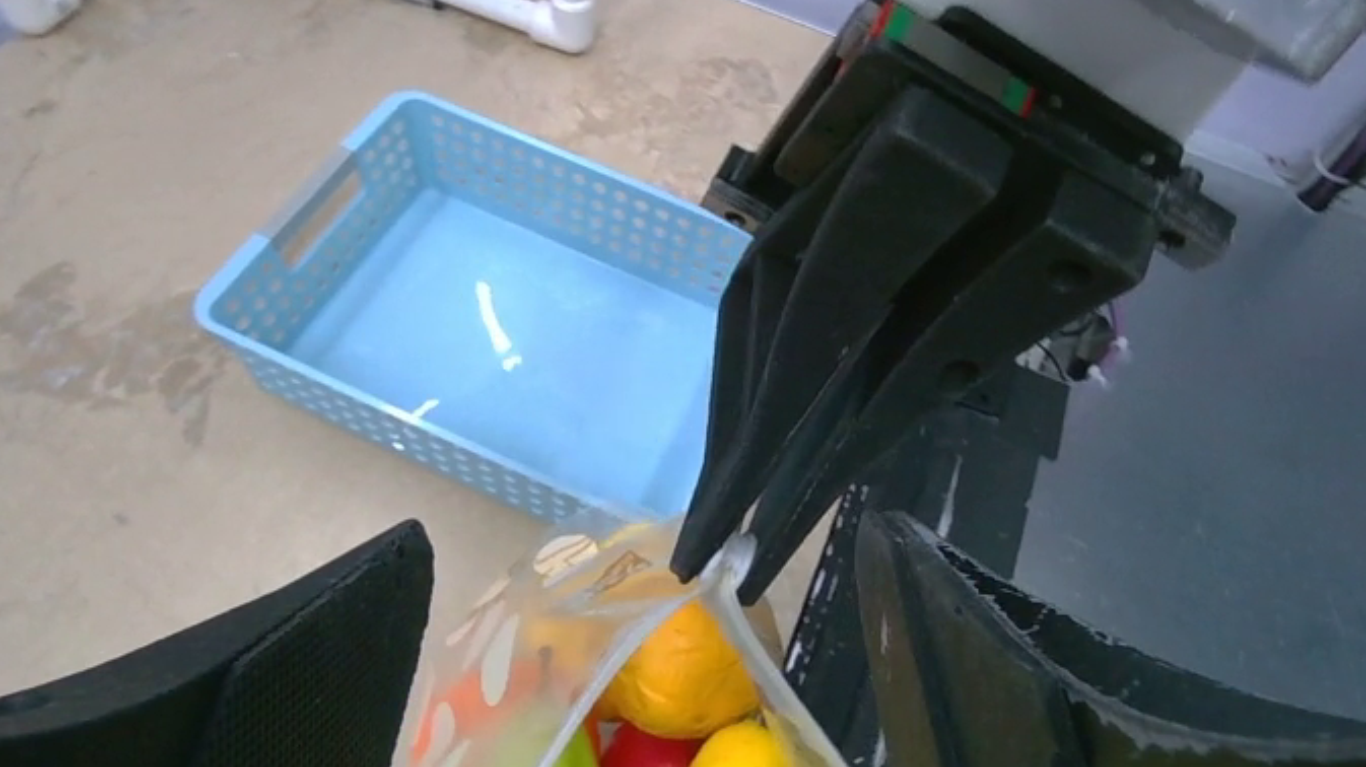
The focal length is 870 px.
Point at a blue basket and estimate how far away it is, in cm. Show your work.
Position in the image: (471, 295)
Edge pixels: (416, 459), (552, 148)
Size in the image = √((552 - 416)² + (459 - 148)²) = 339 px
Actual size ≈ 21.6 cm
Depth = focal length × actual size / size in the image = 870 × 21.6 / 339 = 55.4 cm
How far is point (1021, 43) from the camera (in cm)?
14.5
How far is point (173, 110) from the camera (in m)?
0.64
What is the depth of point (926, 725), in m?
0.11
